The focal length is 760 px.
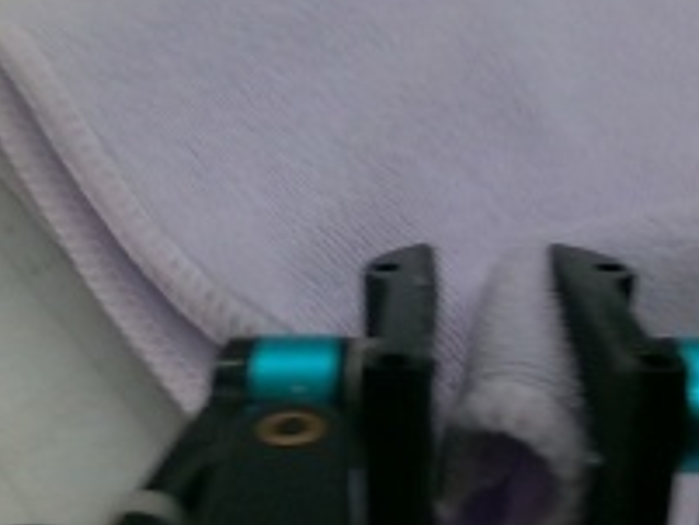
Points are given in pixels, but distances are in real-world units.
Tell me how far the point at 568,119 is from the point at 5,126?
121 millimetres

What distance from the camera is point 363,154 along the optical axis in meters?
0.148

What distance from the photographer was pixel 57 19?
0.130 metres

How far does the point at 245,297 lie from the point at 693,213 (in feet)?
0.259

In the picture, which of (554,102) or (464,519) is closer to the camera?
(464,519)

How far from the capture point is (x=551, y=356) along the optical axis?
88 mm

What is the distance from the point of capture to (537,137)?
17.1 centimetres

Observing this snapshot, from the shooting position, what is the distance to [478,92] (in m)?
0.172

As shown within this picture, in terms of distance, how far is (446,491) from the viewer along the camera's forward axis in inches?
3.37

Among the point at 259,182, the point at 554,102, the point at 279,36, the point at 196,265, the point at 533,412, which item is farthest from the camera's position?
the point at 554,102

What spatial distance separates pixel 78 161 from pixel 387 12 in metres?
0.092

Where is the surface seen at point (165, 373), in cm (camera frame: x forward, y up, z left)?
(10.3, -1.5, 2.4)

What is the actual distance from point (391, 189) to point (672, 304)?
55mm

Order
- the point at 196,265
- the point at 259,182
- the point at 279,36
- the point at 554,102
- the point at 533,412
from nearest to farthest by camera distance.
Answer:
the point at 533,412 < the point at 196,265 < the point at 259,182 < the point at 279,36 < the point at 554,102

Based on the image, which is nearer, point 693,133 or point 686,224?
point 686,224

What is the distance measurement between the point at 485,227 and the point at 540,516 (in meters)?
0.075

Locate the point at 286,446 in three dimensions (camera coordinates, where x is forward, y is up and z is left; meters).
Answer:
(0.066, -0.016, 0.005)

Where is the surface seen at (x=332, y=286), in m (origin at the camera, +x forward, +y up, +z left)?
(0.121, -0.004, 0.002)

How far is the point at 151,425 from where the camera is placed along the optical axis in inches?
4.56

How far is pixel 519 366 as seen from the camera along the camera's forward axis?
8.7cm

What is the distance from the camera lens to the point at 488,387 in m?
0.084

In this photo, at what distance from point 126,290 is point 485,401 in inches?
2.12
